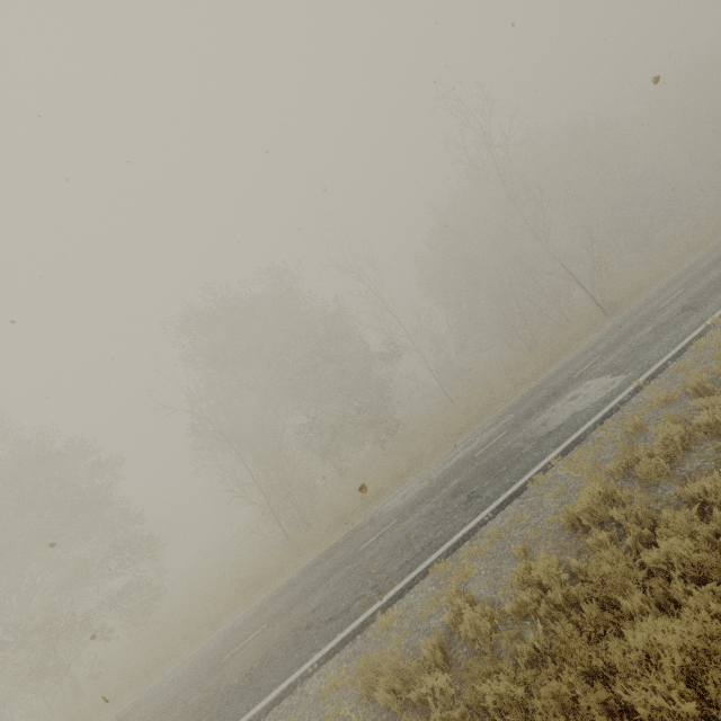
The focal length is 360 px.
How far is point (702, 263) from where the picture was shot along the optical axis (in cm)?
1694

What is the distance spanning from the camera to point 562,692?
3820 mm

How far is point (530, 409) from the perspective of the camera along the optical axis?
13492mm

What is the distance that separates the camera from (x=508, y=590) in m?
6.09

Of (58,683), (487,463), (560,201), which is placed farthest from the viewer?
(560,201)

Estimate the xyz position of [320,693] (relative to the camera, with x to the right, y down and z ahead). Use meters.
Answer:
(-0.75, 6.24, 6.76)

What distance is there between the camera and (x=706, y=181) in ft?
103

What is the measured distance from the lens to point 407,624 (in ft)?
23.1

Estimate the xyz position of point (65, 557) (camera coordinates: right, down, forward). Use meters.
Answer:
(-18.57, 12.39, 22.72)

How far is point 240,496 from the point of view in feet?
61.5

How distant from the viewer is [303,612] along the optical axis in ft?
32.9

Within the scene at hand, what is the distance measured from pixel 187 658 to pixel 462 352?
31937 millimetres

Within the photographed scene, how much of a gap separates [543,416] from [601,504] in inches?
244

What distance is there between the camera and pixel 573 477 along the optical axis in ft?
25.8

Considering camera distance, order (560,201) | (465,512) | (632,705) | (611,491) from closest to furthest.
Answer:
(632,705) → (611,491) → (465,512) → (560,201)

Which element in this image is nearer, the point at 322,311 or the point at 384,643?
the point at 384,643

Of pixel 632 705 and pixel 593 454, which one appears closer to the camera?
pixel 632 705

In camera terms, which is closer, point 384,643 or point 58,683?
point 384,643
